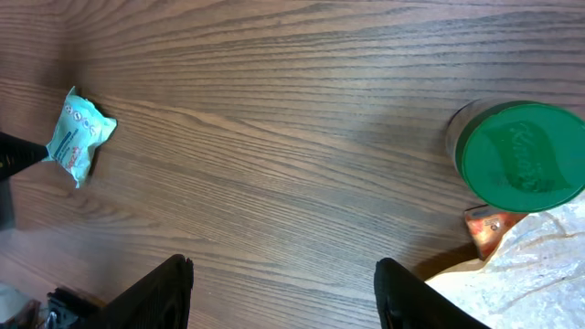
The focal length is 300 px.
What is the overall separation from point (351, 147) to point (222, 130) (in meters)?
0.146

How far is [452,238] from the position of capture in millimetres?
273

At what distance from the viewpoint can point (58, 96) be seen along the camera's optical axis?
1.392 ft

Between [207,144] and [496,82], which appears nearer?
[496,82]

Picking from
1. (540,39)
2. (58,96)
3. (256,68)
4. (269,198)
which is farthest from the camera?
(58,96)

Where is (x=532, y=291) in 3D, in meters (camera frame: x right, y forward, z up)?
(0.182, 0.221, -0.097)

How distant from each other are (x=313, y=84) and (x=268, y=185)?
11.9cm

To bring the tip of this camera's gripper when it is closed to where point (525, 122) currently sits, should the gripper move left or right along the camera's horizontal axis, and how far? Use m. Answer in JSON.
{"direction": "right", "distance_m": 0.133}

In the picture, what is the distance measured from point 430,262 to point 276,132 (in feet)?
0.656

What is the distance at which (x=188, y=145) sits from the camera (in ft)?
1.179

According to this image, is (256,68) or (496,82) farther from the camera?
(256,68)

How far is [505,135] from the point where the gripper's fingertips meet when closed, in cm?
15.5

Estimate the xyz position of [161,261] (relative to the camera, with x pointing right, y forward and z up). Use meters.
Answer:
(-0.184, 0.424, -0.142)

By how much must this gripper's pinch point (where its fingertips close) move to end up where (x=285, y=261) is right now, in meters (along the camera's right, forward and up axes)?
(-0.005, 0.251, -0.080)

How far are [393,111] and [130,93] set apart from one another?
31.8cm

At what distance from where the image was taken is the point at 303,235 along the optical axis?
0.330 metres

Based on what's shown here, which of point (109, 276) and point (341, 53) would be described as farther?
point (109, 276)

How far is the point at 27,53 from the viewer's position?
16.87 inches

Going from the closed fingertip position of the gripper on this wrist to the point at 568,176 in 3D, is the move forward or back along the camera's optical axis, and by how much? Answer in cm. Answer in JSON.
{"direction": "forward", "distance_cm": 7.0}

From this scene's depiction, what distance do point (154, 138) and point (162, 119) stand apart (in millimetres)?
30

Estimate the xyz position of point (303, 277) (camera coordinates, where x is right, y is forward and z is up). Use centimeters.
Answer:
(1.6, 34.2, -13.2)

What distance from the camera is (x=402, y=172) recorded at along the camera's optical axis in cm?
27.7

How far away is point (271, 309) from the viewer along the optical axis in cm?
37.0

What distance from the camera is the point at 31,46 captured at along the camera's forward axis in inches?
16.61

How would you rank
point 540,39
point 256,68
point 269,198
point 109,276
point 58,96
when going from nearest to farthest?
1. point 540,39
2. point 256,68
3. point 269,198
4. point 58,96
5. point 109,276

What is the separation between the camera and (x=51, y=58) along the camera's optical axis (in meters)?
0.412
